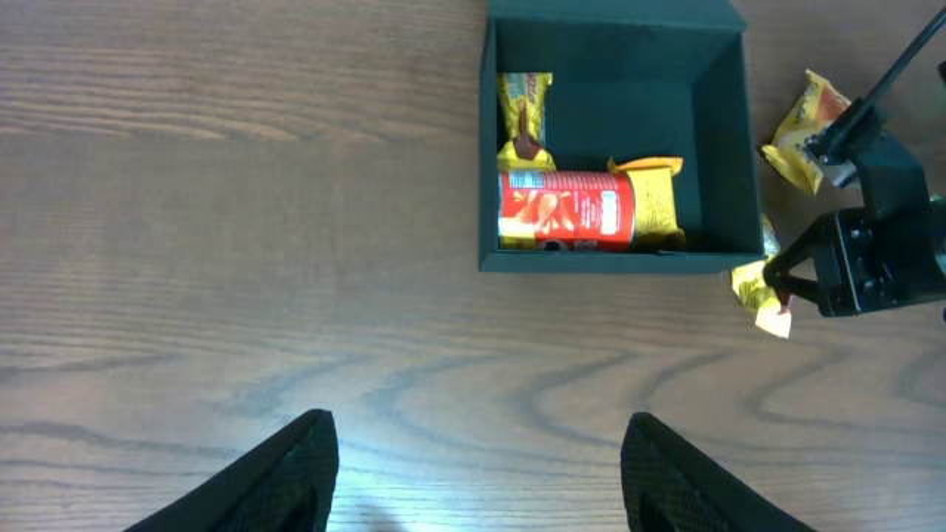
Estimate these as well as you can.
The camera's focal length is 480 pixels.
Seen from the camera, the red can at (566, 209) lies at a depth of fourteen inches.
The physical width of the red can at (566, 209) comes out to two inches.
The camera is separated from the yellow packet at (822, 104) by sixteen inches.
